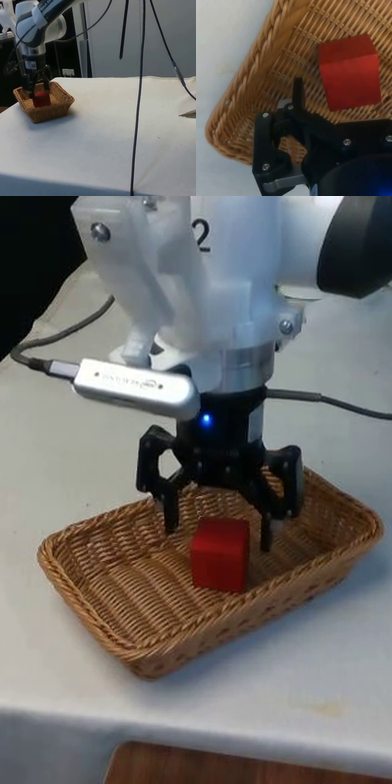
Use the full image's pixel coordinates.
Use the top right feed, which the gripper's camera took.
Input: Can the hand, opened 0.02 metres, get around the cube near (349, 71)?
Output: no
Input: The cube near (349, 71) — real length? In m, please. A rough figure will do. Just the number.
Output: 0.07
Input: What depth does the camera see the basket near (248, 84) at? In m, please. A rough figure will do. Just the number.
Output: 0.26
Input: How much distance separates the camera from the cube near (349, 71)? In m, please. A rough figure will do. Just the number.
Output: 0.24
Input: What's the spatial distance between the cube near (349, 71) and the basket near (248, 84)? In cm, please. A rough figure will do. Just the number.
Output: 9
